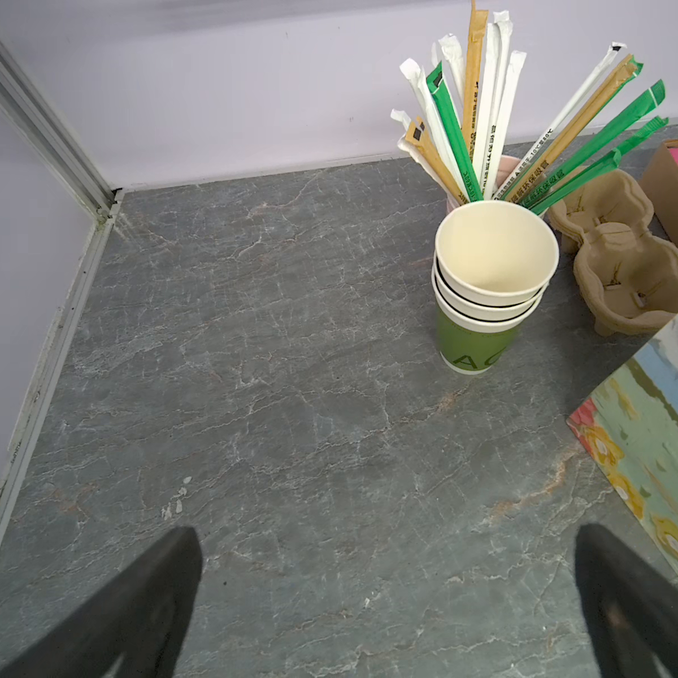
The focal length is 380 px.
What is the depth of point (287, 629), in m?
0.295
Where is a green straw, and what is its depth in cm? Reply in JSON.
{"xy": [441, 95], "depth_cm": 25.0}
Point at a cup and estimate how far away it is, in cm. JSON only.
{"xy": [471, 340], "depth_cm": 31.8}
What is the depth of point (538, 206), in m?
0.332
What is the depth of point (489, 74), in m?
0.327
